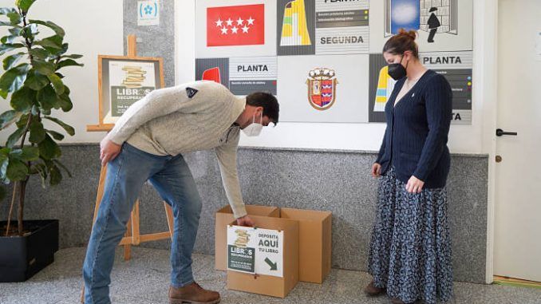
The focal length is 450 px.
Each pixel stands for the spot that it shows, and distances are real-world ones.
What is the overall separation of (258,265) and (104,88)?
130 cm

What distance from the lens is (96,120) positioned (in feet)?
9.87

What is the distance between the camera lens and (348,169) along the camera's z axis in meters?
2.62

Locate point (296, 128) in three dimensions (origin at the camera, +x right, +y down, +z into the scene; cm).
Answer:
(15, -14, 270)

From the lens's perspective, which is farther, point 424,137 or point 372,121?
point 372,121

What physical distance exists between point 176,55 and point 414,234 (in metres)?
1.81

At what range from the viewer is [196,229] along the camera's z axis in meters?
2.20

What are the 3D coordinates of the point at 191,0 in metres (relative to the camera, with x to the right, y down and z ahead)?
(-0.49, -0.94, 2.82)

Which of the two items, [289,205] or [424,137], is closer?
[424,137]

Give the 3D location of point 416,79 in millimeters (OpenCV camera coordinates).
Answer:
(657, -326, 2031)

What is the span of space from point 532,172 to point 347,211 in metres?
1.04

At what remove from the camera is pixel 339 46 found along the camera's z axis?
2.58 m

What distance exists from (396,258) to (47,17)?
2.60 m

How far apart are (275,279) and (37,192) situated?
176 centimetres

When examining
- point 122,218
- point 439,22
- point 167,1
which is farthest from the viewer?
point 167,1

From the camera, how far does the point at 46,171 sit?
2582 millimetres

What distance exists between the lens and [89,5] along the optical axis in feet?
9.72

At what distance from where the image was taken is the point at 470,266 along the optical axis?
8.12 ft

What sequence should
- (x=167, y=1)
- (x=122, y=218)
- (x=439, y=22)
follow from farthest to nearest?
1. (x=167, y=1)
2. (x=439, y=22)
3. (x=122, y=218)

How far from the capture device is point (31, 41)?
239cm

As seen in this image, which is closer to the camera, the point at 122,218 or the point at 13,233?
the point at 122,218

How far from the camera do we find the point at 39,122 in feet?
8.27

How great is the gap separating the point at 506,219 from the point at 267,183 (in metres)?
1.38
